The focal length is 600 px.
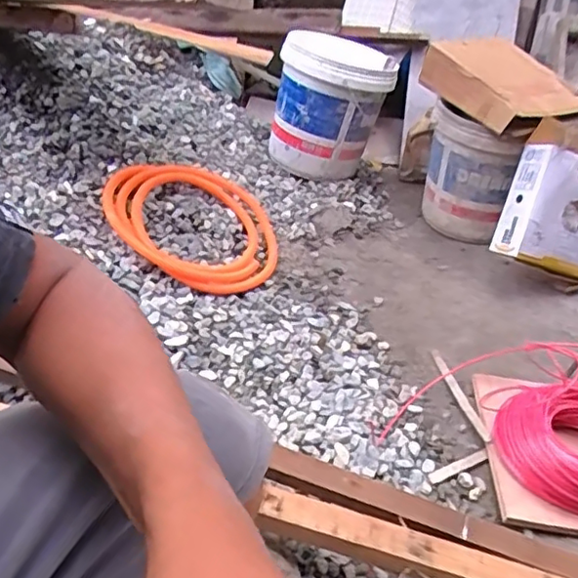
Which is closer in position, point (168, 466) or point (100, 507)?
point (168, 466)

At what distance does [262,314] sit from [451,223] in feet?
1.99

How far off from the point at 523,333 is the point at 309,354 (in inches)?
18.79

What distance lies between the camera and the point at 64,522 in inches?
12.35

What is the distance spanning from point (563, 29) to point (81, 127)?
1.28m

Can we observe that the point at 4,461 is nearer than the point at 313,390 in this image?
Yes

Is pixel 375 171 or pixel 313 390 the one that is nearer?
pixel 313 390

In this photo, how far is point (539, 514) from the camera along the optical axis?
35.82 inches

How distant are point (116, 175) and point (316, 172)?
0.54 metres

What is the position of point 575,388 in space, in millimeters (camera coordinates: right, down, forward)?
(477, 165, 1001)

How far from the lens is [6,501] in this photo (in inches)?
12.85

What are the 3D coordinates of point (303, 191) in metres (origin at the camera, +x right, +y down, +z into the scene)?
(0.038, -0.258, 1.597)

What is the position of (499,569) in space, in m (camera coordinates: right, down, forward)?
(0.253, 0.338, 0.724)

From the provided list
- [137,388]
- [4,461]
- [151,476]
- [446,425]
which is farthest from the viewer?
[446,425]

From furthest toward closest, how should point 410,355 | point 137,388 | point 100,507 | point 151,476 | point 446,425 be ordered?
1. point 410,355
2. point 446,425
3. point 100,507
4. point 137,388
5. point 151,476

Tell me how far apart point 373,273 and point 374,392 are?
0.38 metres

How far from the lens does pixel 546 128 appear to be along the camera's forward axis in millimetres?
1296

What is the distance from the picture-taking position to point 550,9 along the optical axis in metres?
1.64

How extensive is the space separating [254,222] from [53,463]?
113.3 centimetres

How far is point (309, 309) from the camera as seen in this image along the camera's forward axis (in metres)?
1.28

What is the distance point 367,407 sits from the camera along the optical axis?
3.463 ft

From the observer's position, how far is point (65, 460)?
1.091 ft

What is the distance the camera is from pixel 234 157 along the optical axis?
164.5 cm
